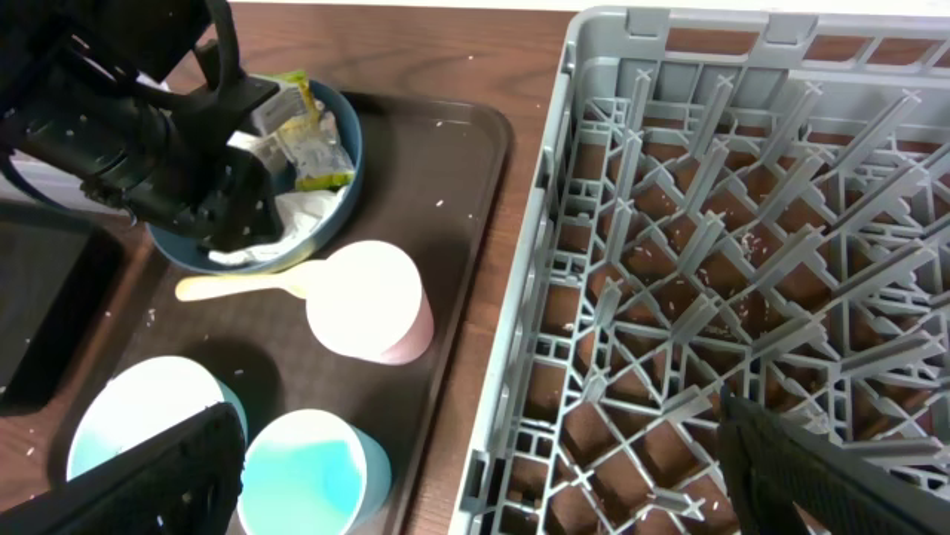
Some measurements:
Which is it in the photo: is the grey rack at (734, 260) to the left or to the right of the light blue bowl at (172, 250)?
right
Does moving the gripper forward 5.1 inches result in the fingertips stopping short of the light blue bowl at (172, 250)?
Yes.
